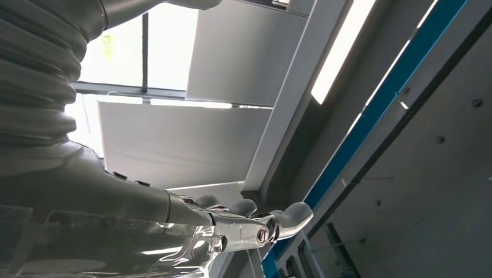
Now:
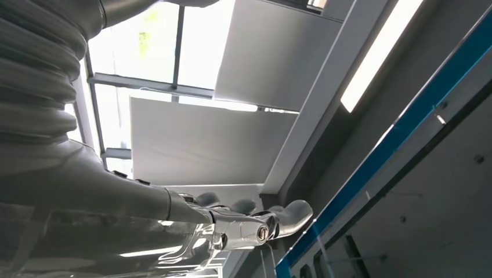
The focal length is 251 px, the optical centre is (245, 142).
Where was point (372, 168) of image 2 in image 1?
[345, 156]
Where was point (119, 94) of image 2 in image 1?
[85, 100]
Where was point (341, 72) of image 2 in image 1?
[310, 65]
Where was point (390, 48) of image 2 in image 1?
[353, 40]
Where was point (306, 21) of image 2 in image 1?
[272, 17]
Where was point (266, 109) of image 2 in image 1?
[241, 106]
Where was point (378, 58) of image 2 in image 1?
[343, 50]
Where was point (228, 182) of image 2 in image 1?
[208, 182]
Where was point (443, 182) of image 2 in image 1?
[410, 164]
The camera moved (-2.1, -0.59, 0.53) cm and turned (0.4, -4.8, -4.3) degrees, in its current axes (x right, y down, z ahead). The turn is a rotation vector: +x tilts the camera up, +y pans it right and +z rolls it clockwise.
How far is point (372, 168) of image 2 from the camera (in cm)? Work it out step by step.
In image 1: (345, 156)
Lens distortion: small
Corrected for the turn = (345, 156) rotated by (-0.4, 4.8, 4.3) degrees = (369, 167)
Parallax in x = 369 - 372 = -3 px, too small to triangulate
Depth by eye ≈ 157.7 cm
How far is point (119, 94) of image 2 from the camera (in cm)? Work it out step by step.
In image 1: (85, 100)
Lens distortion: small
Corrected for the turn = (85, 100) rotated by (-0.4, 4.8, 4.3) degrees = (117, 93)
Parallax in x = 117 - 119 = -2 px, too small to triangulate
Depth by eye ≈ 219.0 cm
